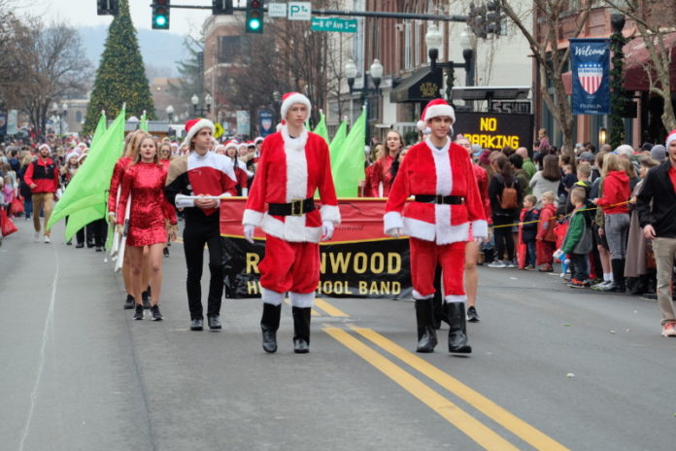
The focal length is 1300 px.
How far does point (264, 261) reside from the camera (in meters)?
9.93

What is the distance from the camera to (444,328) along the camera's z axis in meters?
11.6

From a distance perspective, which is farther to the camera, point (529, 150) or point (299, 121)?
point (529, 150)

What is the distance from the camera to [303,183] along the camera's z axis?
32.2 ft

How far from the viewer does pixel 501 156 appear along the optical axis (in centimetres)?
1994

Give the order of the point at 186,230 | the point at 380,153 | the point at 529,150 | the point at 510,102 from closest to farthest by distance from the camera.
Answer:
the point at 186,230 < the point at 380,153 < the point at 529,150 < the point at 510,102

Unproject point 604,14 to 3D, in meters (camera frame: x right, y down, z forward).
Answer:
(6.82, -5.40, 33.16)

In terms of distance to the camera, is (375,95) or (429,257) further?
(375,95)

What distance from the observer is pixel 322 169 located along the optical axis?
988 cm

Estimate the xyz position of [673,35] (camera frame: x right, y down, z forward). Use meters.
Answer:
(6.86, -3.88, 26.52)

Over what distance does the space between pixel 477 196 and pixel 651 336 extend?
8.11ft

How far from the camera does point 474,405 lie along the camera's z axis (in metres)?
7.80

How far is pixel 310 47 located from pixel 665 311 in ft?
141

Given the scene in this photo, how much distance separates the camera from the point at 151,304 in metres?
12.3

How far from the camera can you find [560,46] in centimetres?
3575

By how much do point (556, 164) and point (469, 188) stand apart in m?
9.90

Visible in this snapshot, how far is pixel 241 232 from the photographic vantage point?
11.4 metres

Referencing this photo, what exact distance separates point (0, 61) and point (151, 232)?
37.8 m

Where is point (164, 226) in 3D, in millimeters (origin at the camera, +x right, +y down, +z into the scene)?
(-1651, 14, 12352)

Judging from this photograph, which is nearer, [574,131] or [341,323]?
[341,323]

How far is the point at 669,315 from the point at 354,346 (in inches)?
122

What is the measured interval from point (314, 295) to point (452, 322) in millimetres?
1129

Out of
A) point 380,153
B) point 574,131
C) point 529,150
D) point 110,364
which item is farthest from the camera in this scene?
point 574,131
